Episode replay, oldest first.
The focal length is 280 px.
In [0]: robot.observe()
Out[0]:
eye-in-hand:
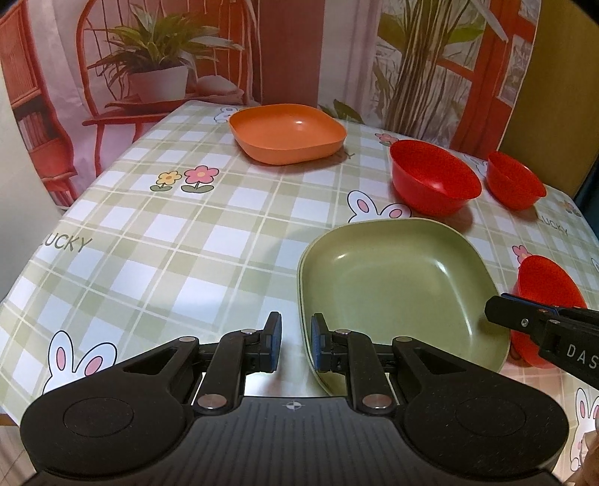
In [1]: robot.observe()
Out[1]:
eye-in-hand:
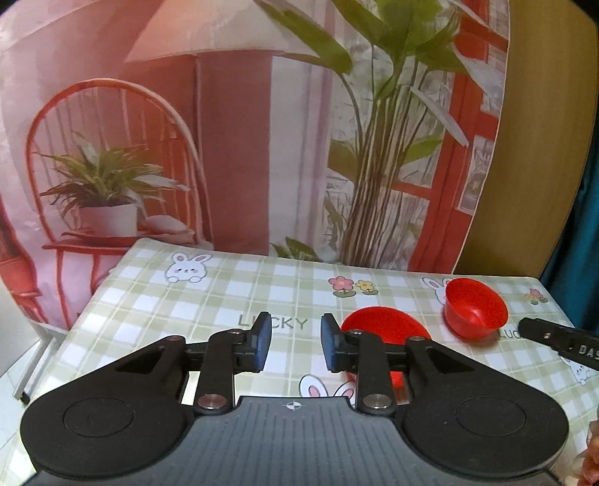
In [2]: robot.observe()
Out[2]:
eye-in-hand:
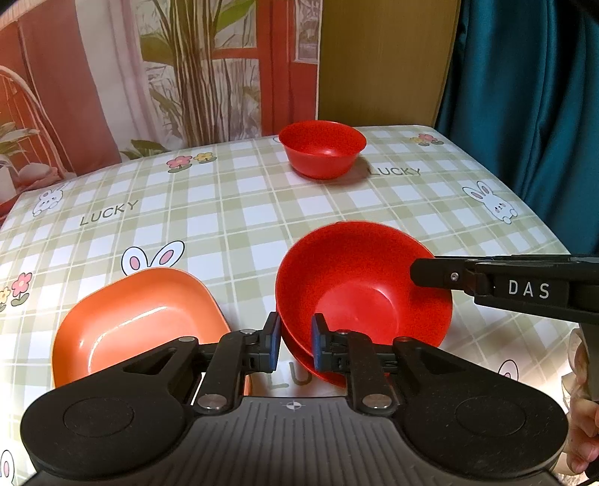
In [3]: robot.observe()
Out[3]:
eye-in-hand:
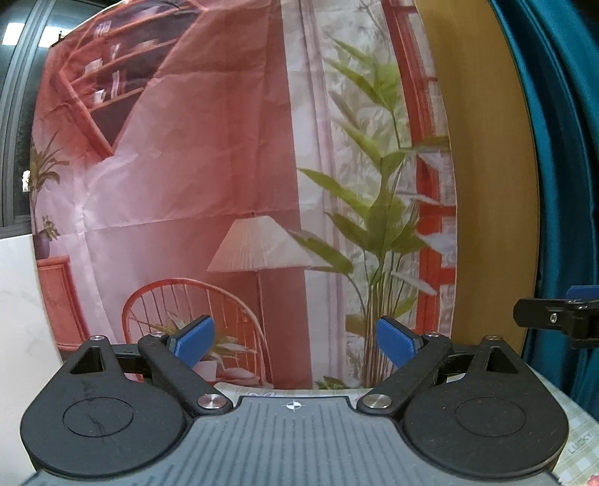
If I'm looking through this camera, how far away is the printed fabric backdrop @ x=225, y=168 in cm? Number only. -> 58.7
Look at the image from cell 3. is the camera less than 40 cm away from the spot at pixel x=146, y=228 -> no
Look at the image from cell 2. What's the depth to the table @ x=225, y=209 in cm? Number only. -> 32.0
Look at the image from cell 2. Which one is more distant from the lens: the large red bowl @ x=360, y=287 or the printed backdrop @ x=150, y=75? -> printed backdrop
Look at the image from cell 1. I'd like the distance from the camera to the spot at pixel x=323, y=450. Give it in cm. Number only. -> 4.5
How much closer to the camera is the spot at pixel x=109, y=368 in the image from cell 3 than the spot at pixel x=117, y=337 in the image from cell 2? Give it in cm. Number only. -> 12.1
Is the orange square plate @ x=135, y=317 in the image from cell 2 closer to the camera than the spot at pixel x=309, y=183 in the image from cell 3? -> yes
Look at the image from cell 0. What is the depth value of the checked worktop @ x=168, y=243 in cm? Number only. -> 24.0
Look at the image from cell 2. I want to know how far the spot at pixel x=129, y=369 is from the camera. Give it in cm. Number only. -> 6.9
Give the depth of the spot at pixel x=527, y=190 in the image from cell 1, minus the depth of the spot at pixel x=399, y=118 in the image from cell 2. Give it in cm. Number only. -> -11.7
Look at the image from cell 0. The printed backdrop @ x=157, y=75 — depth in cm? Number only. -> 44.1
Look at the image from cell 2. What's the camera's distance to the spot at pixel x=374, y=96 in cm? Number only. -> 49.8
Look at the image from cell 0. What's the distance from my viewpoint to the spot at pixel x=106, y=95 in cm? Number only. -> 45.6
